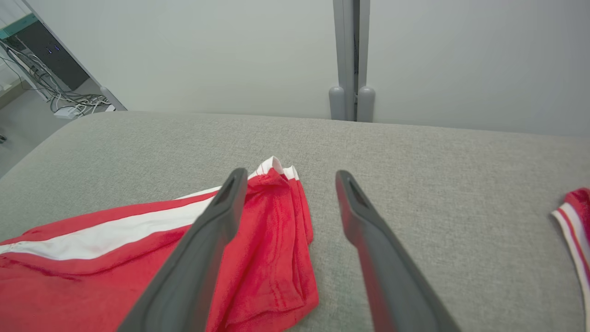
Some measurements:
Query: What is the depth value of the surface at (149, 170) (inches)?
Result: 12.0
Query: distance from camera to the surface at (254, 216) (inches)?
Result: 7.7
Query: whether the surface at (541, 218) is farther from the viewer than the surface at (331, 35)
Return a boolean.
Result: False
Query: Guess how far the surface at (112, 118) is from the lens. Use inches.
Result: 18.5
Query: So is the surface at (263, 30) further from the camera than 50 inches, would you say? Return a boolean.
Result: False
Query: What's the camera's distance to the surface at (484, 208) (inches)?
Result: 7.4
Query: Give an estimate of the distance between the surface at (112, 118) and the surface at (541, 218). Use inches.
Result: 26.4
